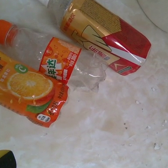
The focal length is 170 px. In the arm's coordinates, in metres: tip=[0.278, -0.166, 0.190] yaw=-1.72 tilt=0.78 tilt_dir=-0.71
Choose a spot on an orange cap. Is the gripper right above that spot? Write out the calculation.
Orange cap: pixel (1, 31)
Where the gripper would land: (42, 140)
Error right in the image: about -0.065 m
Error up in the image: about 0.135 m
Image right, in the arm's axes = (cos(yaw), sin(yaw)) = (cos(-1.72), sin(-1.72)) = (-0.149, -0.989)
Image up, in the arm's axes = (-sin(yaw), cos(yaw)) = (0.989, -0.149)
Move = error right * image right + error up * image up = -0.065 * (-0.149, -0.989) + 0.135 * (0.989, -0.149) = (0.143, 0.044) m
Target = tip + move = (0.278, -0.166) + (0.143, 0.044) = (0.421, -0.122) m
Distance to move = sqrt(0.143^2 + 0.044^2) = 0.150 m
Lined up (within 0.02 m)? 0.150 >= 0.02, so no
